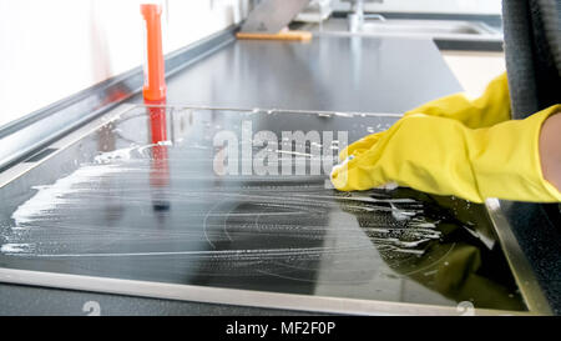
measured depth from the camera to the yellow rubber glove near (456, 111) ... 1027 millimeters
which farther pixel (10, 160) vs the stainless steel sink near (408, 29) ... the stainless steel sink near (408, 29)
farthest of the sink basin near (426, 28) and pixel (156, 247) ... the sink basin near (426, 28)
